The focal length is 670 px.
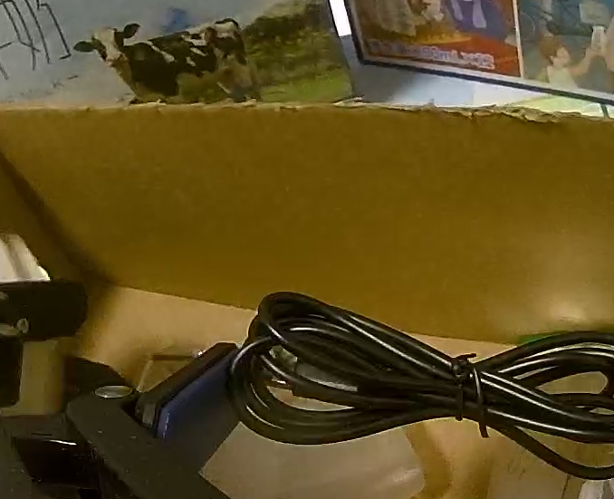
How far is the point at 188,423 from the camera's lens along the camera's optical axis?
11.2cm

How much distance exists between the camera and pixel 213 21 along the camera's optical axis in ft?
1.127

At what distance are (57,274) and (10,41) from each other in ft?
0.423

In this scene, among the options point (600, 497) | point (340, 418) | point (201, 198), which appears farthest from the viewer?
point (201, 198)

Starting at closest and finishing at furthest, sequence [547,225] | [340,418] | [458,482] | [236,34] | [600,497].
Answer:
1. [340,418]
2. [600,497]
3. [547,225]
4. [458,482]
5. [236,34]

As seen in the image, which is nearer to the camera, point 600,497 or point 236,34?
point 600,497

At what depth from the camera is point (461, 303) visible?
0.871 feet

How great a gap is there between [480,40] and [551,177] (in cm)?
20.6

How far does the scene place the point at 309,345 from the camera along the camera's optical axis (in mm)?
139

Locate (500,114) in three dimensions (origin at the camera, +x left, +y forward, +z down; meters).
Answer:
(-0.054, 0.183, -0.038)

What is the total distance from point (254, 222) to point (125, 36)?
0.485 ft

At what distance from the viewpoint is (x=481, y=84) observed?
1.297 ft

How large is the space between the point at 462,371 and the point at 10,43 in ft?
1.033

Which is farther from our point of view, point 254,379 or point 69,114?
point 69,114

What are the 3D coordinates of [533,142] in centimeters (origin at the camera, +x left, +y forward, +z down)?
(-6.5, 18.5, -3.1)

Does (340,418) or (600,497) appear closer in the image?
(340,418)

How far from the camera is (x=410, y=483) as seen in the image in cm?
24.9

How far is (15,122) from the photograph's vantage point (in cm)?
27.6

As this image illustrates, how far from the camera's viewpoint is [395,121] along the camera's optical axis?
0.199 metres

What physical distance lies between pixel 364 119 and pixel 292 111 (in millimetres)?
24

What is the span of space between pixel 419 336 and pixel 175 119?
0.141 m

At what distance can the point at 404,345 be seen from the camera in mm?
135

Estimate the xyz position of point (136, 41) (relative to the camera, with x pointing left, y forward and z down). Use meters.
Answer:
(0.095, 0.347, -0.109)
